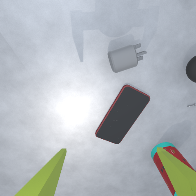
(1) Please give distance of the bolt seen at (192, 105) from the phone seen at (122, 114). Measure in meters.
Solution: 0.164
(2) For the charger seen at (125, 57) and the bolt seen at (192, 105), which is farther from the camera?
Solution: bolt
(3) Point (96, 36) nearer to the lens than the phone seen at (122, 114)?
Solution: yes
